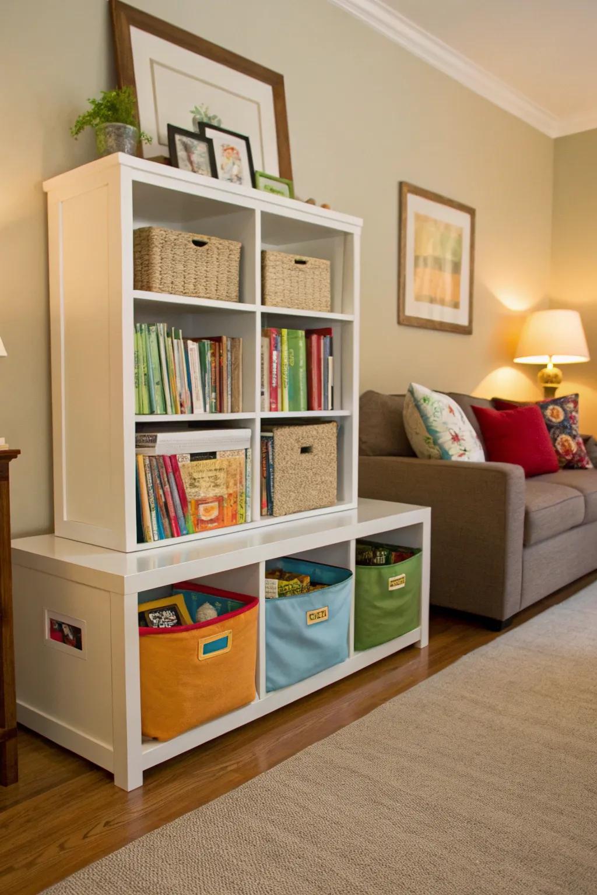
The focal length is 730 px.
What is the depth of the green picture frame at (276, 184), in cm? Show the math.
Edges: (255, 179), (293, 190)
True size ~ 13.9 cm
Apparent size = sqrt((293 - 255)**2 + (190 - 179)**2) = 40 px
Distance from the camera = focal length * true size / apparent size = 730 * 13.9 / 40 = 253.7 cm
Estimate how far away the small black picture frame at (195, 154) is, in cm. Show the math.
Edges: (168, 124), (217, 177)
True size ~ 22.4 cm
Apparent size = sqrt((217 - 168)**2 + (177 - 124)**2) = 72 px
Distance from the camera = focal length * true size / apparent size = 730 * 22.4 / 72 = 227.1 cm
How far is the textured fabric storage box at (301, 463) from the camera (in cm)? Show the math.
Edges: (304, 423), (304, 512)
True size ~ 28.8 cm
Apparent size = 512 - 423 = 89 px
Distance from the camera = focal length * true size / apparent size = 730 * 28.8 / 89 = 236.2 cm
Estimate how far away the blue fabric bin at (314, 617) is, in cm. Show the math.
Edges: (287, 557), (287, 687)
True size ~ 37.2 cm
Apparent size = 687 - 557 = 130 px
Distance from the camera = focal length * true size / apparent size = 730 * 37.2 / 130 = 208.9 cm
